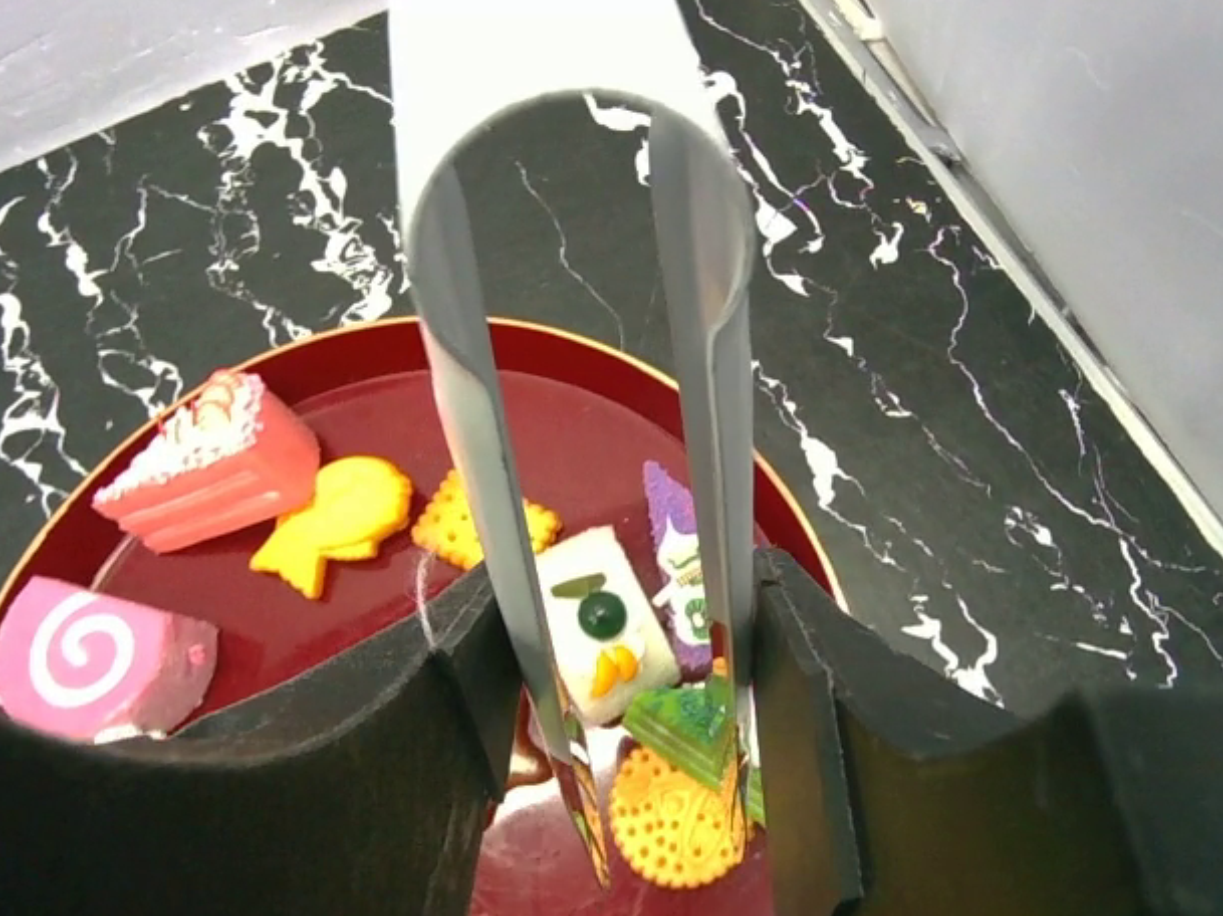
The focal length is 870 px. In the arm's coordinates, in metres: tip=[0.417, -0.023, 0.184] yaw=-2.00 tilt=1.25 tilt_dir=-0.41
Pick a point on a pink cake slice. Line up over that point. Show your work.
Pink cake slice: at (103, 661)
Going straight down, the gripper lands at: (678, 677)
Gap right in the image: about -0.184 m
Gap up in the image: about 0.007 m
Image right, in the arm's axes = (cos(yaw), sin(yaw)) = (cos(-2.00), sin(-2.00)) = (-0.416, -0.909)
Image up, in the arm's axes = (-sin(yaw), cos(yaw)) = (0.909, -0.416)
Move = gap right * image right + gap up * image up = -0.184 * (-0.416, -0.909) + 0.007 * (0.909, -0.416) = (0.083, 0.164) m
Target = tip + move = (0.417, -0.023) + (0.083, 0.164) = (0.500, 0.141) m
Length of the move = sqrt(0.083^2 + 0.164^2) = 0.184 m
Lined up already (within 0.02 m)? 0.184 >= 0.02, so no
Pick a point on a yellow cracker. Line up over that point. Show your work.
Yellow cracker: at (677, 832)
Going straight down, the gripper lands at: (678, 677)
Gap right in the image: about -0.001 m
Gap up in the image: about -0.046 m
Image right, in the arm's axes = (cos(yaw), sin(yaw)) = (cos(-2.00), sin(-2.00)) = (-0.416, -0.909)
Image up, in the arm's axes = (-sin(yaw), cos(yaw)) = (0.909, -0.416)
Move = gap right * image right + gap up * image up = -0.001 * (-0.416, -0.909) + (-0.046) * (0.909, -0.416) = (-0.041, 0.020) m
Target = tip + move = (0.417, -0.023) + (-0.041, 0.020) = (0.376, -0.003) m
Length of the move = sqrt((-0.041)^2 + 0.020^2) = 0.046 m
Lined up already (within 0.02 m)? 0.046 >= 0.02, so no
